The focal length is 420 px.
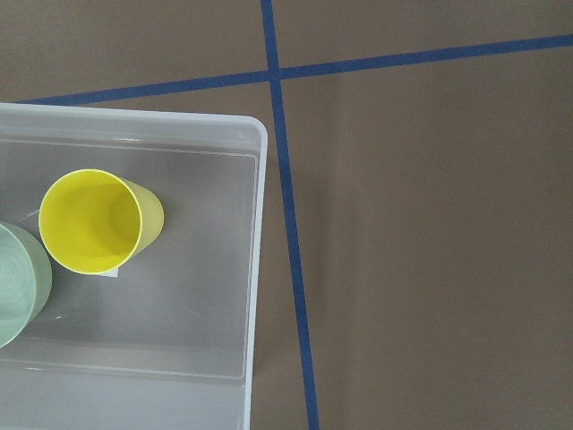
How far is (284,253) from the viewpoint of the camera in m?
0.382

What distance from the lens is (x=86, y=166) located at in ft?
1.251

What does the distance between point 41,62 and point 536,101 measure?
0.449 m

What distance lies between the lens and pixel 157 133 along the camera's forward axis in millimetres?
349

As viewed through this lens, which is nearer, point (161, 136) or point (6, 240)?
point (161, 136)

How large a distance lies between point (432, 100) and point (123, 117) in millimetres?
260

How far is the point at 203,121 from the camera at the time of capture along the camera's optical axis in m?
0.285

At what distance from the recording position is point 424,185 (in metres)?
0.376

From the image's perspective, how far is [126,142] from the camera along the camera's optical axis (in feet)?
1.242

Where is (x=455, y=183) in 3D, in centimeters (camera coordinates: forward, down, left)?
(37.5, -3.1, -15.1)

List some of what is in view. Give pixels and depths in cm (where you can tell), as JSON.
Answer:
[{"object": "translucent frosted-white rectangular plastic bin", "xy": [252, 269]}, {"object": "small yellow plastic tumbler cup", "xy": [94, 221], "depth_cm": 36.0}]

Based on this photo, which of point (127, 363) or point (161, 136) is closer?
point (161, 136)

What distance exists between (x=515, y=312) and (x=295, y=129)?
0.260 m

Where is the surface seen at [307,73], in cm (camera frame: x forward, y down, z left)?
(37.4, -13.0, -1.8)

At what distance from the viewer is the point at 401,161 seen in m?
0.375

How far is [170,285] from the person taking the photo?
1.264 feet

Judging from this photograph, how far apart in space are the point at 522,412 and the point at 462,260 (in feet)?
0.502
